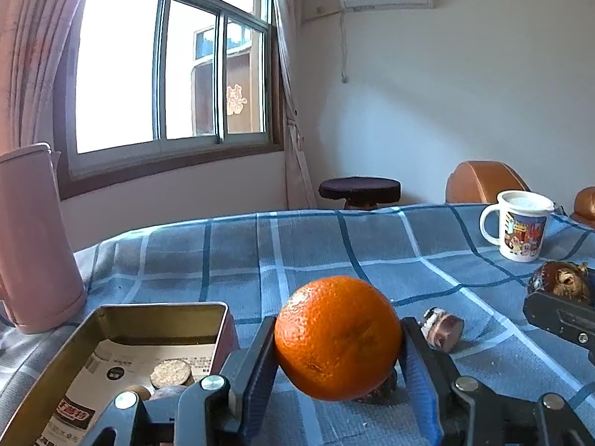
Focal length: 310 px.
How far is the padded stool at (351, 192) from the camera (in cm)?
227.0
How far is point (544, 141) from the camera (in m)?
2.02
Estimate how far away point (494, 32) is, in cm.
181.9
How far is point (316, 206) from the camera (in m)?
2.68
